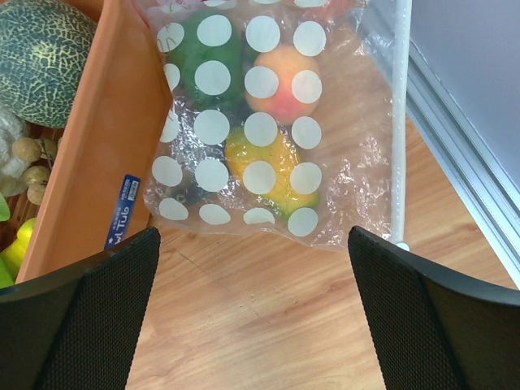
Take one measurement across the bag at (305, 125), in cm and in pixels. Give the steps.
Actual size ~ 22.5 cm
Edges: (164, 125), (404, 125)
Size in pixels = 404 - 164 = 240 px
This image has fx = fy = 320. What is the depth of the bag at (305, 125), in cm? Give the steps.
Depth = focal length * actual size / size in pixels = 320 * 22.5 / 240 = 30.0 cm
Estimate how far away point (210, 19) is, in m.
0.264
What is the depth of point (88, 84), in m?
0.202
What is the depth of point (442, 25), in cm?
30.0
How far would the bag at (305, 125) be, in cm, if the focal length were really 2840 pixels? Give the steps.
Depth = focal length * actual size / size in pixels = 2840 * 22.5 / 240 = 266.2 cm
